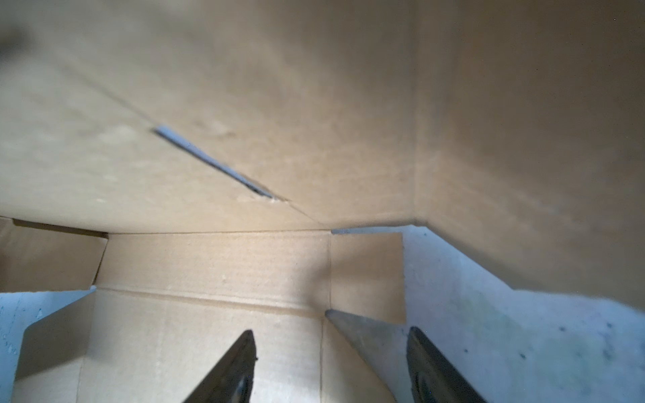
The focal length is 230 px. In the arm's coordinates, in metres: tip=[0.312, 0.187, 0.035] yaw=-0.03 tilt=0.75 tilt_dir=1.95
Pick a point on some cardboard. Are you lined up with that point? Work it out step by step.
Cardboard: pixel (189, 288)
Going straight down, the gripper lands at: (341, 326)
Gap right in the picture ≈ -0.103 m
Gap up in the picture ≈ 0.015 m
Picture right, in the arm's axes = (cos(yaw), sin(yaw)) = (cos(-0.03), sin(-0.03)) = (1.000, -0.030)
Picture up, in the arm's axes = (-sin(yaw), cos(yaw)) = (0.030, 1.000)
Move = gap right × picture right + gap up × picture up = -0.103 × (1.000, -0.030) + 0.015 × (0.030, 1.000) = (-0.103, 0.018) m
Goal = tip + move = (0.312, 0.187) + (-0.103, 0.018) = (0.209, 0.205) m
Distance to move = √((-0.103)² + 0.018²) = 0.105 m
Lined up (within 0.02 m)? 0.105 ≥ 0.02, so no
